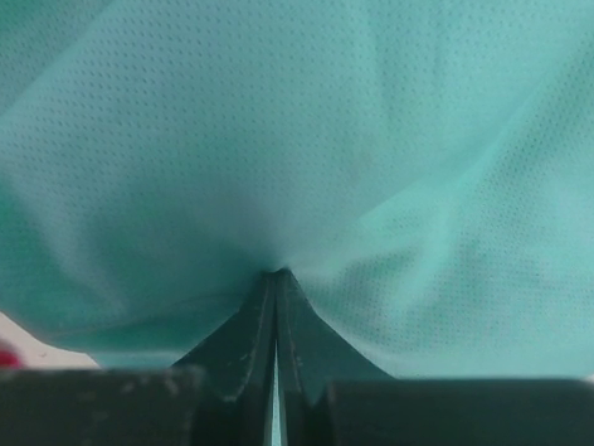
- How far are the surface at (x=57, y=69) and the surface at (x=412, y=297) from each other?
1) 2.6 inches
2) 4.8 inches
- 2) 4.8 inches
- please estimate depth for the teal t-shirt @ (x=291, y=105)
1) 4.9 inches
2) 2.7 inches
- 1) 4.9 inches
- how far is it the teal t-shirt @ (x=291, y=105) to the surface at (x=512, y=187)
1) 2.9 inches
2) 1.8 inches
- 1) 2.9 inches
